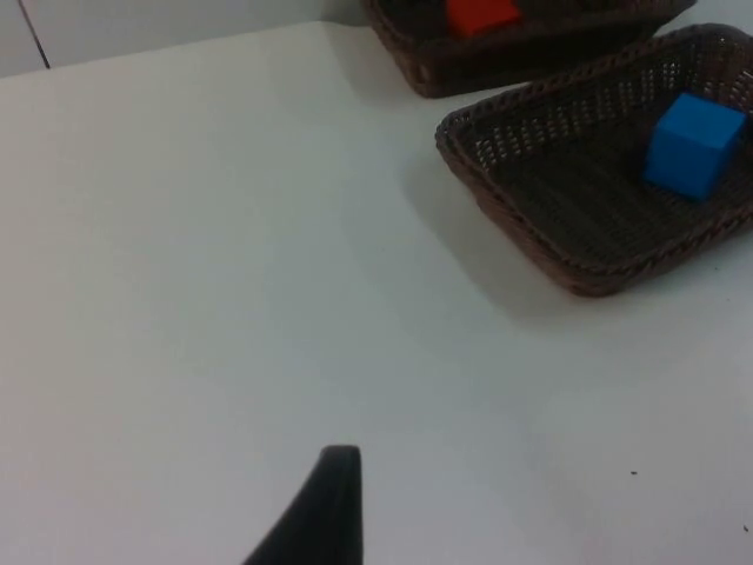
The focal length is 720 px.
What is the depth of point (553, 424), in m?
0.44
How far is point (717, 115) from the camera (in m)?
0.53
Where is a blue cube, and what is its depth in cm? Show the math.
Position in the image: (694, 141)
Edges: (676, 191), (709, 101)
Size in pixels = sqrt((709 - 676)^2 + (191 - 101)^2) = 96 px
Real size: about 6.8 cm
Distance = focal length * real size / size in pixels = 720 * 6.8 / 96 = 51.0 cm
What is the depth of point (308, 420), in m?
0.45
